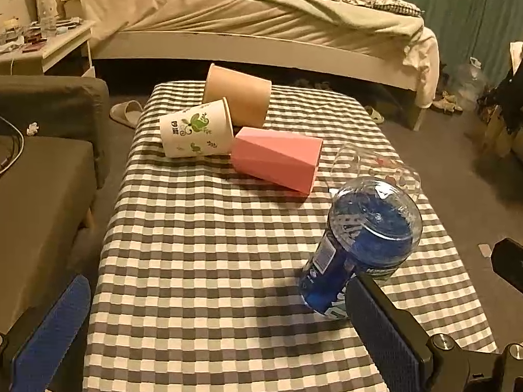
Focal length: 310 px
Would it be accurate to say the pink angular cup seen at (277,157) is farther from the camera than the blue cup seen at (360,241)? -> Yes
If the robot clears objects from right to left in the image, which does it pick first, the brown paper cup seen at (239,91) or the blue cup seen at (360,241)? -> The blue cup
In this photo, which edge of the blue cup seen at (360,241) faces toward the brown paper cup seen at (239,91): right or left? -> Left
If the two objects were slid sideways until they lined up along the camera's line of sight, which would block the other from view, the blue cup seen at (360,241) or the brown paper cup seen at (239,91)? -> The blue cup
